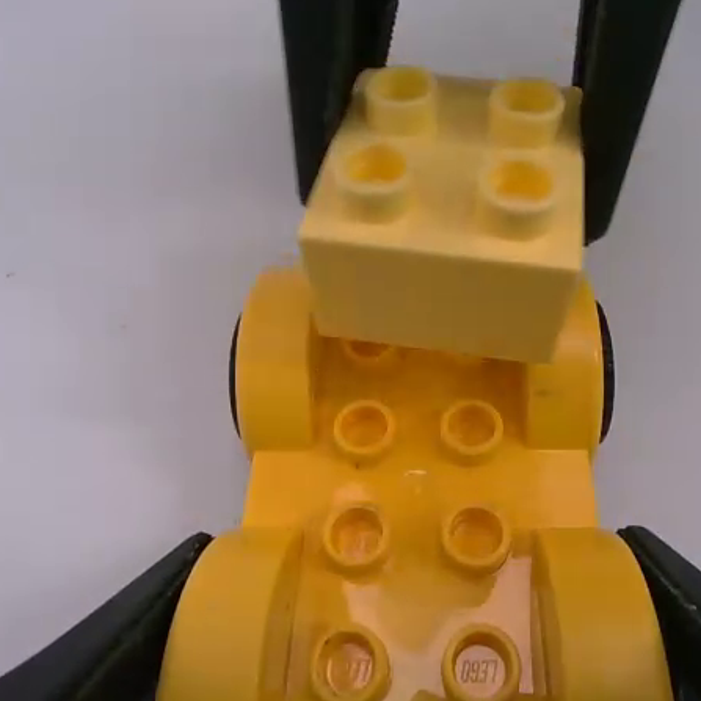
[request] Can I get the width of the pale yellow block (centimetres)?
[reply] 3.2
